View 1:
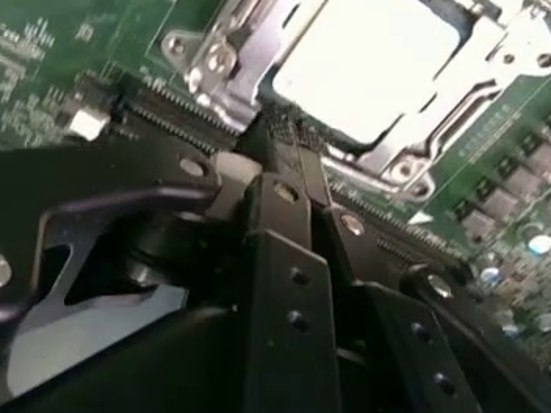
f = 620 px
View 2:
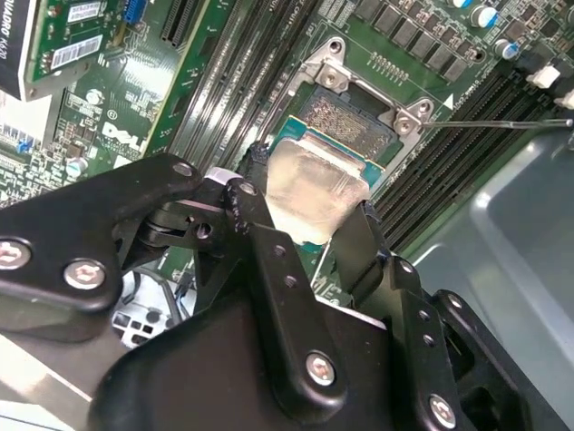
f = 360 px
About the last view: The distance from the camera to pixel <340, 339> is 0.081 meters.
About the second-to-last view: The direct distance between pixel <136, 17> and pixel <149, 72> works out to 0.018 meters.
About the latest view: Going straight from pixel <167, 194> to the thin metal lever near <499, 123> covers 0.129 meters.
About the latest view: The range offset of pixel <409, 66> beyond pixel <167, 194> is 0.081 meters.
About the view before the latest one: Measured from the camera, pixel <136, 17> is 0.179 meters away.
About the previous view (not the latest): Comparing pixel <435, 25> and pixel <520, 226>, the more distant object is pixel <520, 226>.
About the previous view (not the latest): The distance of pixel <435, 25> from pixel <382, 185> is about 0.057 meters.
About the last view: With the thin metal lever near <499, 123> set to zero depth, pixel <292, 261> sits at -0.056 meters.
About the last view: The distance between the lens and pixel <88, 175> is 0.210 meters.
